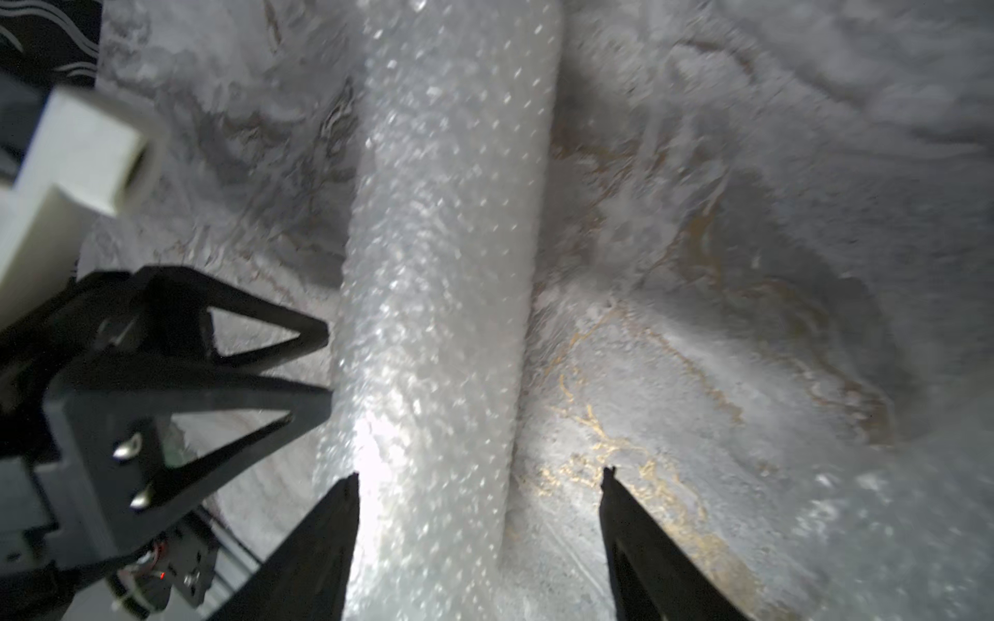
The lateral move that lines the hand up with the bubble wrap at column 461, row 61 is 1.0 centimetres to the left.
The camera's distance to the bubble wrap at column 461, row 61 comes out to 13.7 centimetres.
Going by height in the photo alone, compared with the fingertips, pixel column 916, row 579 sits lower.
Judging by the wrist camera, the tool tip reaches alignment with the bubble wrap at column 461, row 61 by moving up.
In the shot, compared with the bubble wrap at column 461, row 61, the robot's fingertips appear lower.
